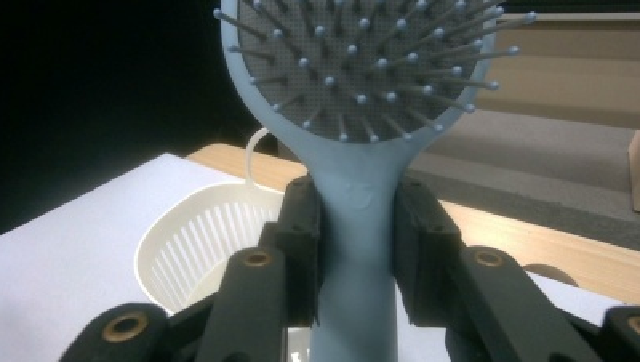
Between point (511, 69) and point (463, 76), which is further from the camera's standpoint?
point (511, 69)

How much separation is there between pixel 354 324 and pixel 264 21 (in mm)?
78

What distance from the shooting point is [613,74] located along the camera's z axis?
1.228 meters

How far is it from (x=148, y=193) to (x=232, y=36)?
458 millimetres

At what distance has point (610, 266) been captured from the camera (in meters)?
0.336

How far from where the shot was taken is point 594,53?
4.035 feet

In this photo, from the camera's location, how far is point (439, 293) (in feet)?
0.253

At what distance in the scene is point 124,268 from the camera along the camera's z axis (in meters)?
0.359

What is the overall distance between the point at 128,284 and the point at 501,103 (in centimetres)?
156.5

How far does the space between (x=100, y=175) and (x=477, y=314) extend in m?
0.759

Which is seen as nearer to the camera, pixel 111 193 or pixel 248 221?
pixel 248 221

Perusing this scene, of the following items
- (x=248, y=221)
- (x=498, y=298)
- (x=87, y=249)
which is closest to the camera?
(x=498, y=298)

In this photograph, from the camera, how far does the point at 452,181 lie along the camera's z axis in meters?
1.671

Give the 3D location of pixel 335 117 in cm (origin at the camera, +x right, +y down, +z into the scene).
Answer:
(0.4, -1.5, 8.3)

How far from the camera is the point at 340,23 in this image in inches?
3.02

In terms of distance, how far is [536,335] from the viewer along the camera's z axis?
5.1cm

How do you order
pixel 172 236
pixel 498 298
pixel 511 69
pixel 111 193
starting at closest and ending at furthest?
pixel 498 298, pixel 172 236, pixel 111 193, pixel 511 69

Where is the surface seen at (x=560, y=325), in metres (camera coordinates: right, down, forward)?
(0.037, 0.022, 0.053)

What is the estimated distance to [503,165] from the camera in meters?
1.755

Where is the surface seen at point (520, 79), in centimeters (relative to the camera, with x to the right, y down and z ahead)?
(81.7, -41.4, 139.9)

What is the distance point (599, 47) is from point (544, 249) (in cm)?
126.1

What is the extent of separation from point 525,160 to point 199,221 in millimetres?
1895

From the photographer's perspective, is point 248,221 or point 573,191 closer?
point 248,221
